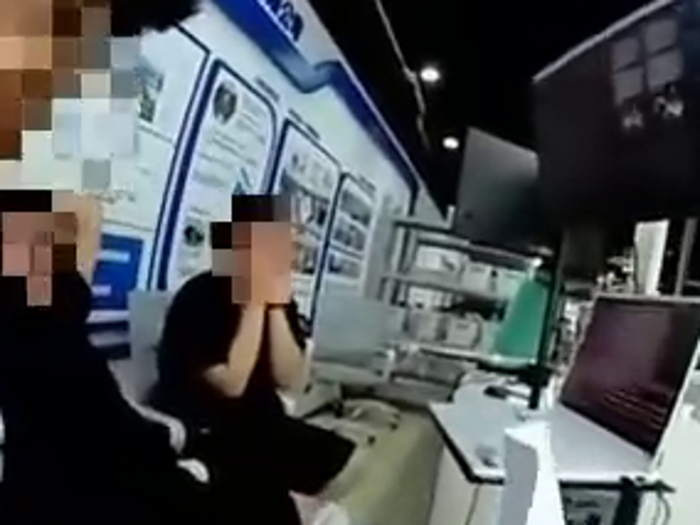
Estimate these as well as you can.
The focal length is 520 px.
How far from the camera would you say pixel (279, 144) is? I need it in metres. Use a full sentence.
In this image, the depth of pixel (279, 144) is roughly 2.76 m.
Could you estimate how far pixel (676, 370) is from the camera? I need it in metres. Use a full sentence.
Pixel (676, 370) has a depth from the camera of 0.57 m.
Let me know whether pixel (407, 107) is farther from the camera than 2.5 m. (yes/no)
yes
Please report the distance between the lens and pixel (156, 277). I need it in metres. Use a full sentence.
The range from the camera to pixel (156, 277) is 1.93 m.
